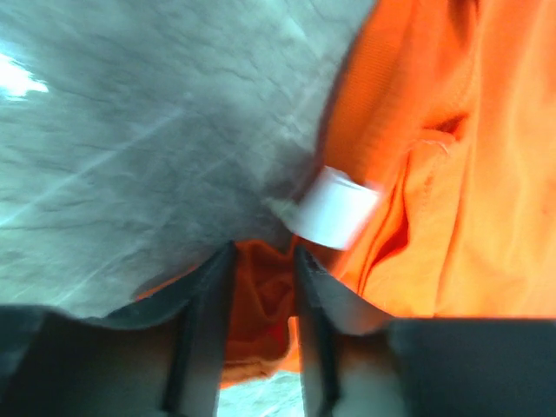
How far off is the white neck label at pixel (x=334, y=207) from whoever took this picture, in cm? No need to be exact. 14 cm.
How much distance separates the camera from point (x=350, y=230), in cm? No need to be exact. 15 cm.
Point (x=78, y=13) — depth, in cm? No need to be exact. 9 cm.
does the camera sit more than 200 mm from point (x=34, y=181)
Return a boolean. False
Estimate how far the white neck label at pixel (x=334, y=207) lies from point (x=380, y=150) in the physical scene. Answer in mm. 29 mm.
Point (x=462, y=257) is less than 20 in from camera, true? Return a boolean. True
